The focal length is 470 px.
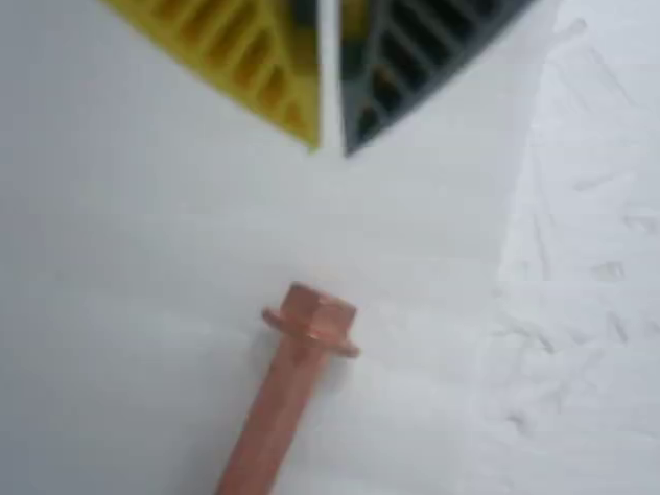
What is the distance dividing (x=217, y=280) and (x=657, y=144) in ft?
0.679

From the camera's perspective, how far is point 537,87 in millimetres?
214

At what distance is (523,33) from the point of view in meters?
0.216

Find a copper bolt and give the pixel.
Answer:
(293, 373)

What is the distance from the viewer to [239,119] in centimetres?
22.8

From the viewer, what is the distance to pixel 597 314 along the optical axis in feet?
0.674

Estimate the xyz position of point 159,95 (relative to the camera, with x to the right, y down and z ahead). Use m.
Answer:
(-0.084, -0.075, 0.233)

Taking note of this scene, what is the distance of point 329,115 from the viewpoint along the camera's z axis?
0.732ft

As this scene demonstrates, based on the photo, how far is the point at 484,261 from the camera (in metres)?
0.212

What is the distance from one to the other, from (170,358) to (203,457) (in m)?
0.048

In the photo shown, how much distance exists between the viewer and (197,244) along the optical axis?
8.92 inches

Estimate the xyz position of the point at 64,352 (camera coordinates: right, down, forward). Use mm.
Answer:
(-129, 51, 229)

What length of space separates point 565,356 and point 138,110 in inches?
9.04

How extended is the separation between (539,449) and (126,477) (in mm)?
188

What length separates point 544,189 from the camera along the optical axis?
21.1 centimetres
